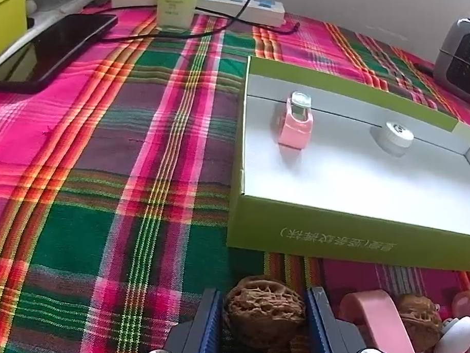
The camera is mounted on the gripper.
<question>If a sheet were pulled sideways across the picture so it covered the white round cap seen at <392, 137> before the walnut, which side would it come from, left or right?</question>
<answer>right</answer>
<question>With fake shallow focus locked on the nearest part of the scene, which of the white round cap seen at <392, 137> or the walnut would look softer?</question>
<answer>the white round cap</answer>
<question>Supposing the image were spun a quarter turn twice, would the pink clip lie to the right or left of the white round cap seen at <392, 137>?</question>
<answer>right</answer>
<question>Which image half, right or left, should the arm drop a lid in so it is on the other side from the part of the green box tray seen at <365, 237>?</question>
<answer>left</answer>
